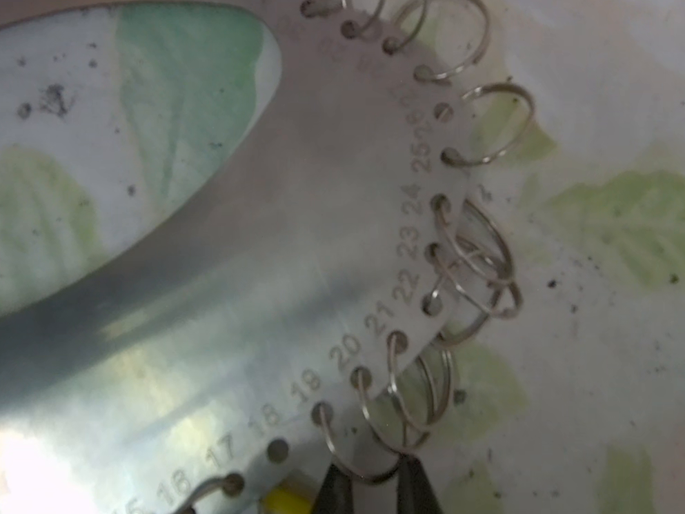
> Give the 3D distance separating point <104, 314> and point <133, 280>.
0.8 cm
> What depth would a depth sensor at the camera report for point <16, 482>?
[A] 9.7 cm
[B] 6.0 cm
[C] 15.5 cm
A
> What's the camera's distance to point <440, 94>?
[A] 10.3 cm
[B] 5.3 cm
A
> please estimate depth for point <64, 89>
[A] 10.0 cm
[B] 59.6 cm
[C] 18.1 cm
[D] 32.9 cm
A
